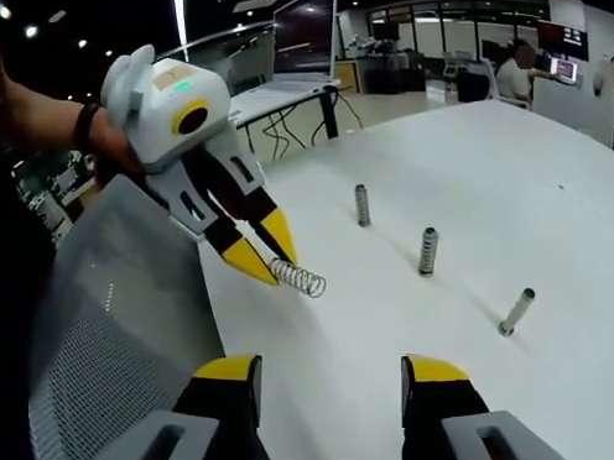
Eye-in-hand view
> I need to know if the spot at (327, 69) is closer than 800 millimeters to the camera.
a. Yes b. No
a. Yes
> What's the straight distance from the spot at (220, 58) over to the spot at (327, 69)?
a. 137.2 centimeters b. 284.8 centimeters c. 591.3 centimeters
c. 591.3 centimeters
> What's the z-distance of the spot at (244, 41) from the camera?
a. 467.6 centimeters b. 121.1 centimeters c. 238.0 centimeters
a. 467.6 centimeters
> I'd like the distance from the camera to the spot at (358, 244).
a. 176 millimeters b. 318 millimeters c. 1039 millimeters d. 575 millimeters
b. 318 millimeters
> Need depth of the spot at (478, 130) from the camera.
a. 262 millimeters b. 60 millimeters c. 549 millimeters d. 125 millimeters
c. 549 millimeters
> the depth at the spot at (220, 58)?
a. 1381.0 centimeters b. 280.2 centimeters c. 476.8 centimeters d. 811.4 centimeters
c. 476.8 centimeters
